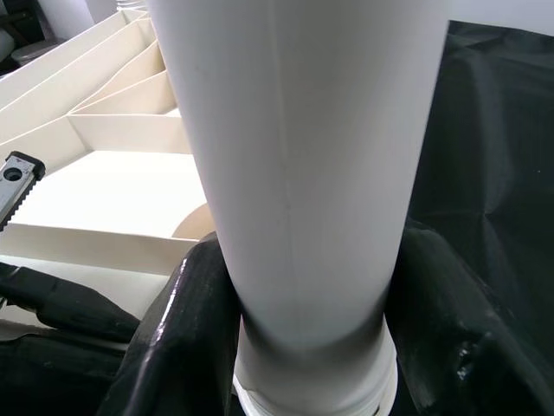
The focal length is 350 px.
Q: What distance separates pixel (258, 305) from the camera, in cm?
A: That's 6.6 centimeters.
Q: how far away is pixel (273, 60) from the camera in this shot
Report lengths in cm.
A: Depth: 5.3 centimeters.
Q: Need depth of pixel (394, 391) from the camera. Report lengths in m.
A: Close to 0.090 meters.
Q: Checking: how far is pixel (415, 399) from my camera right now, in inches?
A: Roughly 2.5 inches from the viewpoint.
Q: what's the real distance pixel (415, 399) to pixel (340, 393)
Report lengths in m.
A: roughly 0.019 meters
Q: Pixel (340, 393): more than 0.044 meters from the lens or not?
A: yes
